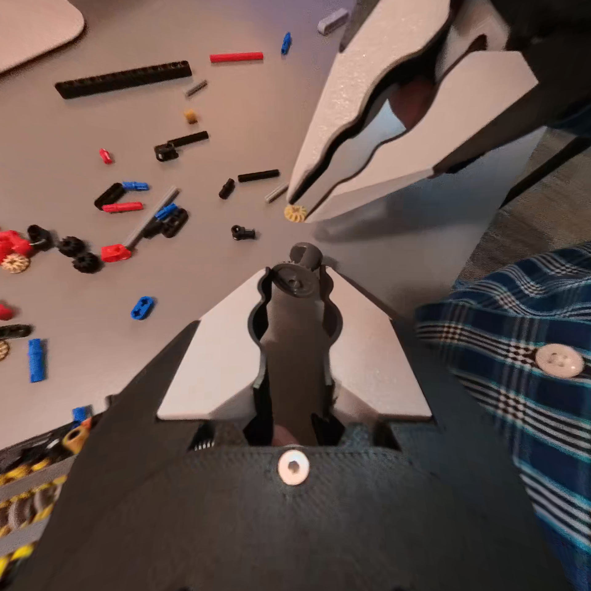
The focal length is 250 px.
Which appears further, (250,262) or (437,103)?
(250,262)

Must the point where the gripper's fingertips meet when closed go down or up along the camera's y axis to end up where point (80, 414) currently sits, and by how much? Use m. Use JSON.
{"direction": "down", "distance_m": 0.078}

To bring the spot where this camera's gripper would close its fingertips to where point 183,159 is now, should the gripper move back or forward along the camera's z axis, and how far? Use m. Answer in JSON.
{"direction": "forward", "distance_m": 0.038}

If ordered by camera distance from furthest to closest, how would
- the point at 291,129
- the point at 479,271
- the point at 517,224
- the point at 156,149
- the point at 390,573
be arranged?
the point at 517,224, the point at 479,271, the point at 291,129, the point at 156,149, the point at 390,573

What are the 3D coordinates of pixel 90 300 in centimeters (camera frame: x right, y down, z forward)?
(-12.7, 0.3, 15.3)

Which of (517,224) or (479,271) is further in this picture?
(517,224)

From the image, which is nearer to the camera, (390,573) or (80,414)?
(390,573)

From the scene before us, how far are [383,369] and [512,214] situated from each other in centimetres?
147.5

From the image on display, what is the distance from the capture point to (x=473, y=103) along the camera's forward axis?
0.097 metres

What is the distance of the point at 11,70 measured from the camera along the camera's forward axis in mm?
201

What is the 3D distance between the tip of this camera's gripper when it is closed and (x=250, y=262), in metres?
0.037

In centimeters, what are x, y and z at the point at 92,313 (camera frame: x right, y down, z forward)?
(-12.4, 1.1, 15.2)

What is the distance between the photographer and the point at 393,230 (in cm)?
18.6

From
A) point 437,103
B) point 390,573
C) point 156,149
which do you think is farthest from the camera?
point 156,149

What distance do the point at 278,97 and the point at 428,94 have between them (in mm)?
136

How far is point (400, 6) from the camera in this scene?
95 millimetres

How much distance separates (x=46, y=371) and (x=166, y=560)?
15.8cm

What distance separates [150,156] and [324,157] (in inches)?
5.78

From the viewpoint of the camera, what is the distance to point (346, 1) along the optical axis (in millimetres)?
262

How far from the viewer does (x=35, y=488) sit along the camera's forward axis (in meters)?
0.107

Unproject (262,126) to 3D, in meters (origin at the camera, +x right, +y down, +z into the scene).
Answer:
(-0.027, -0.140, 0.205)

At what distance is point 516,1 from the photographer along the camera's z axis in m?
0.088

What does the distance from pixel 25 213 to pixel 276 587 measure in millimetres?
242

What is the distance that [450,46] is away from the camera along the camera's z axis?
108mm

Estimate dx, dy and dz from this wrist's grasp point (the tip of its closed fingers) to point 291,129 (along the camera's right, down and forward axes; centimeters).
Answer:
(-0.4, -12.3, 5.5)

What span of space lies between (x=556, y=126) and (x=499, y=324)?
0.507ft

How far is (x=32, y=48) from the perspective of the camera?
0.205 metres
